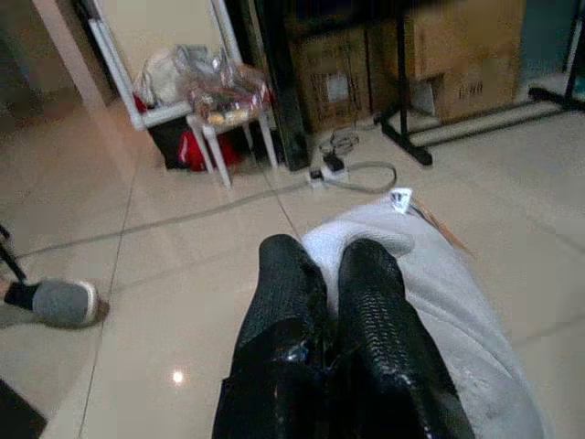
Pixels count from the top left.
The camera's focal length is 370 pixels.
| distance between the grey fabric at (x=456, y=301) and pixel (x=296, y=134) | 126.3 centimetres |
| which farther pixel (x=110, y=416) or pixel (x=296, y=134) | pixel (x=296, y=134) |
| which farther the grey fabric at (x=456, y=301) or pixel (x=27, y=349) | pixel (x=27, y=349) |
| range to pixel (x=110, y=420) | 75.1 centimetres |
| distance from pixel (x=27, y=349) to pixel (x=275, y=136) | 101.0 centimetres |
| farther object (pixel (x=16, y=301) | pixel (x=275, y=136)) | pixel (x=275, y=136) |
